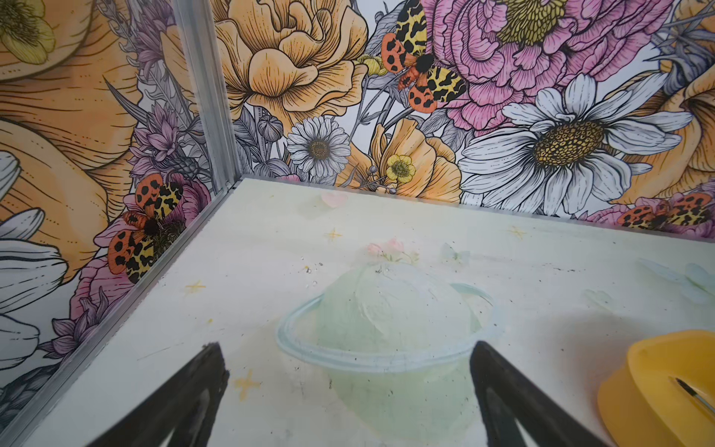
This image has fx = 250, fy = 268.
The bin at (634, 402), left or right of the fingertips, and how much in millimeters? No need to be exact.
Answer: right: 237
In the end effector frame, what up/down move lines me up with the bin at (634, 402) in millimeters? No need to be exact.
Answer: down: 134
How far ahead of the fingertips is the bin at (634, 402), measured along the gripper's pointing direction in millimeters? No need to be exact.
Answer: 57
